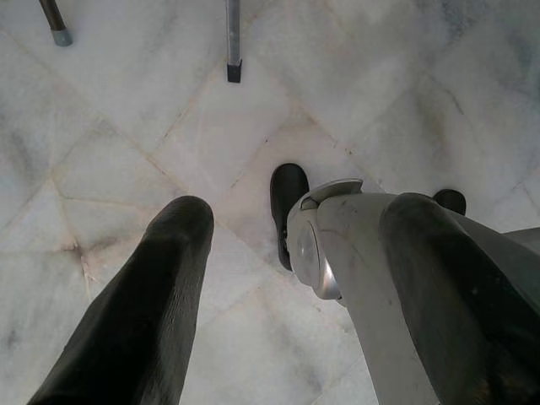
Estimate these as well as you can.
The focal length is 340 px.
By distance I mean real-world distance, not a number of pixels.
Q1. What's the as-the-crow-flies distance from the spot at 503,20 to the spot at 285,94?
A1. around 406 millimeters

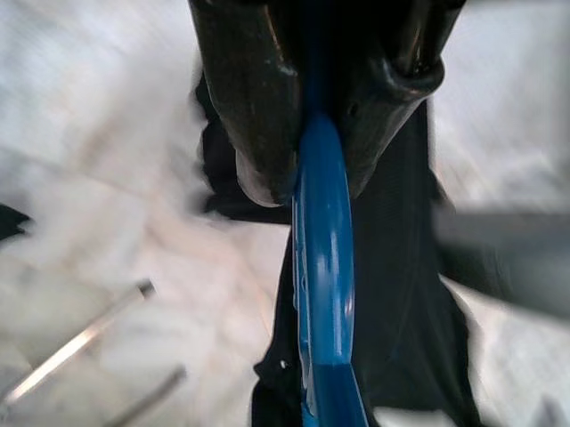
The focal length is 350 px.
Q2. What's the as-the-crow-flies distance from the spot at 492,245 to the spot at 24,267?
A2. around 1002 millimeters

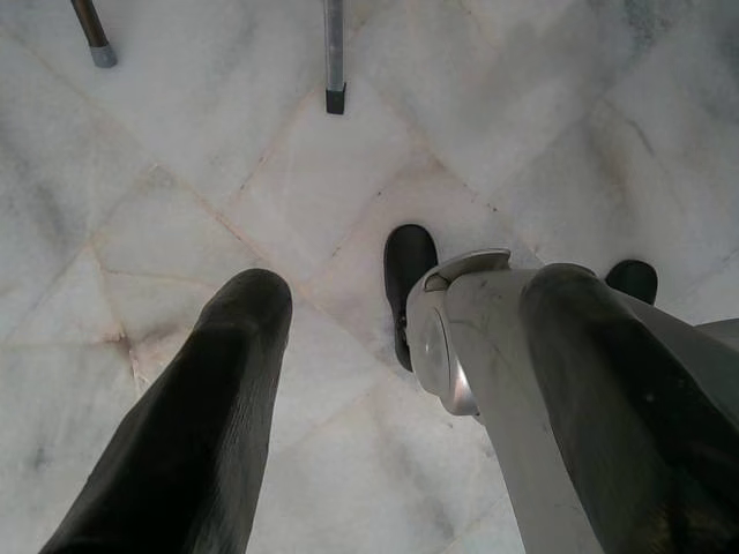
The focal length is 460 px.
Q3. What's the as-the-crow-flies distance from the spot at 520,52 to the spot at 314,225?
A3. around 342 millimeters

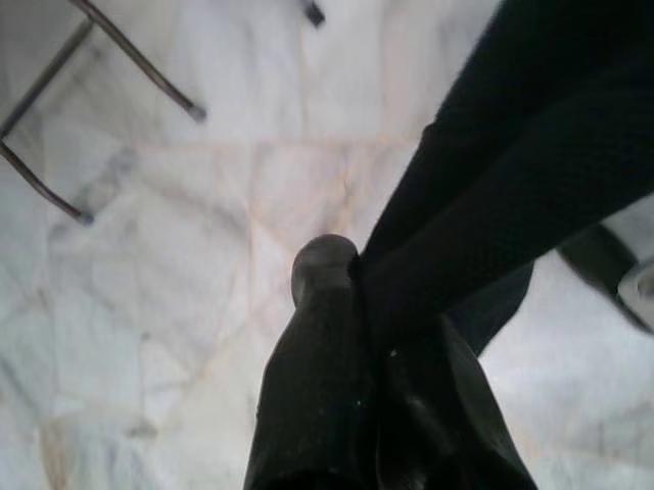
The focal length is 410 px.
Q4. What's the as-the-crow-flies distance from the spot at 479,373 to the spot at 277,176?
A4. around 731 millimeters

